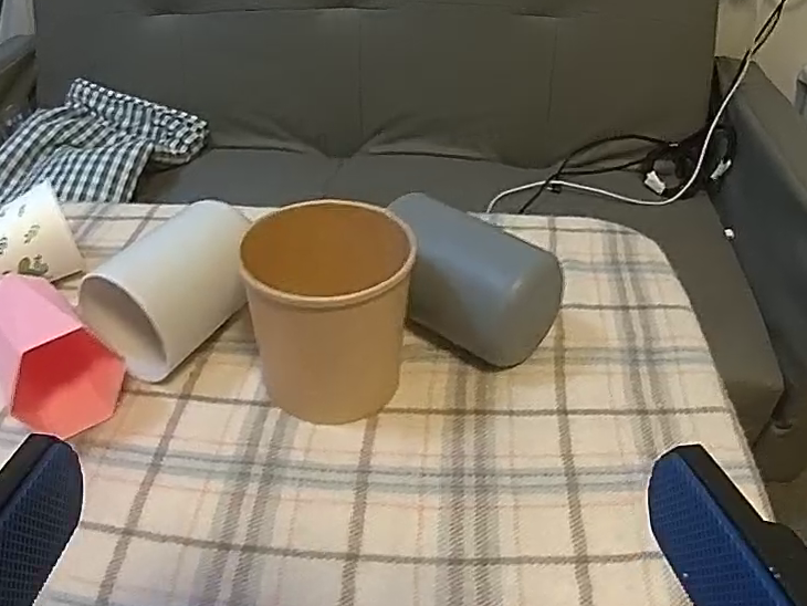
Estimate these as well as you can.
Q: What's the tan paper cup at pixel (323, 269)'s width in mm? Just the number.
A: 71
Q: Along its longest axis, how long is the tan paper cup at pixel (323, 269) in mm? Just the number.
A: 114
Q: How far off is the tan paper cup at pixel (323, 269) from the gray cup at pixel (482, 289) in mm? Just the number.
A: 85
